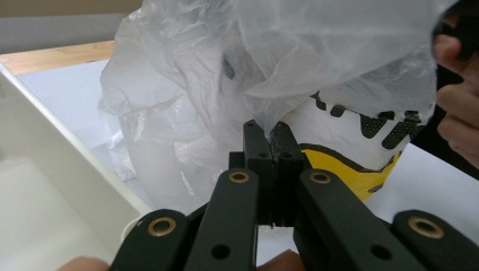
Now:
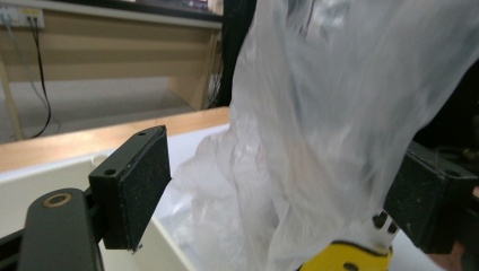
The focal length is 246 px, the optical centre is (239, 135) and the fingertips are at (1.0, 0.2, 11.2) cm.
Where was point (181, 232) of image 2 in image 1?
[125, 164]
